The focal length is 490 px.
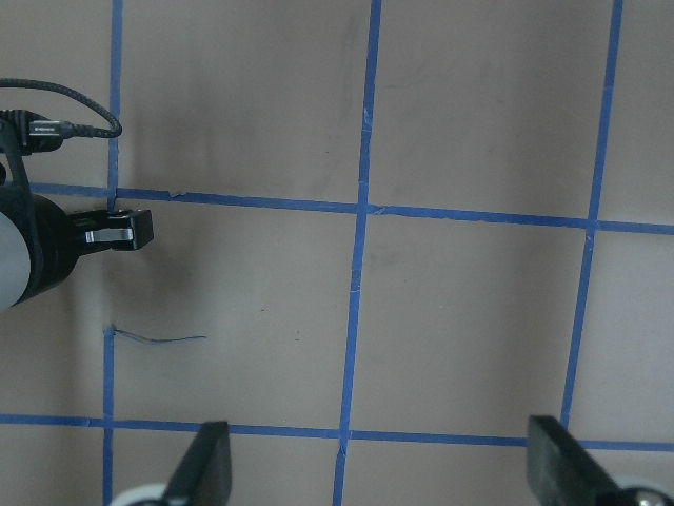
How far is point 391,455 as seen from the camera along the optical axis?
1.738 feet

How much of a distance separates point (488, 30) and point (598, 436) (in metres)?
0.45

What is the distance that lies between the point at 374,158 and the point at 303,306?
166 mm

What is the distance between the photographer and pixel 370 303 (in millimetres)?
507

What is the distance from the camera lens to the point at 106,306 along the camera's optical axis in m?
0.50

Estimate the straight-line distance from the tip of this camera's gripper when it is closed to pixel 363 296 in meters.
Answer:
0.35

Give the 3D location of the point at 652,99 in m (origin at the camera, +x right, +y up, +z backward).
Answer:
(0.316, 0.155, -0.492)

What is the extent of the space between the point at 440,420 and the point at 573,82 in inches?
14.67

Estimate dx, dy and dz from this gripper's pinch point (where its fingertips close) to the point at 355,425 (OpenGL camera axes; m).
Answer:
(0.006, -0.126, -0.363)

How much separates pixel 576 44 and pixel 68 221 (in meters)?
0.49

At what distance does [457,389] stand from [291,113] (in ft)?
1.10

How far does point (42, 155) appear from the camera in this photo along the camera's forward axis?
1.554ft

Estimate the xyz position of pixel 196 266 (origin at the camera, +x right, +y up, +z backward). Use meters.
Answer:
(-0.144, -0.013, -0.494)

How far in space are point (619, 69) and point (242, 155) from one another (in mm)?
385

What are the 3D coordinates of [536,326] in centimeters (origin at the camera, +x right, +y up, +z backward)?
(20.9, -7.7, -51.8)

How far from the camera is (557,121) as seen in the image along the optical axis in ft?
1.61

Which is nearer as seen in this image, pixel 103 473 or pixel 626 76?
pixel 626 76

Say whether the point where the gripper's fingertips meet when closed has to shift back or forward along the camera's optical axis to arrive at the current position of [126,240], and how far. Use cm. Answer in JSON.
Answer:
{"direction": "forward", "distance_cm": 23.5}

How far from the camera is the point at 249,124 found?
0.48 meters

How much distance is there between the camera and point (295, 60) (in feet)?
1.55

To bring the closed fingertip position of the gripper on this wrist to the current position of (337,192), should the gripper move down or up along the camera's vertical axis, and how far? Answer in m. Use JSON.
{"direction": "up", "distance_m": 0.118}

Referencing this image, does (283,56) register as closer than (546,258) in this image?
Yes

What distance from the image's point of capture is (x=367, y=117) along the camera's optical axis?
0.48 metres

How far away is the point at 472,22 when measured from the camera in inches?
18.69

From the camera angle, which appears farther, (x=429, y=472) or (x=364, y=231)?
(x=429, y=472)
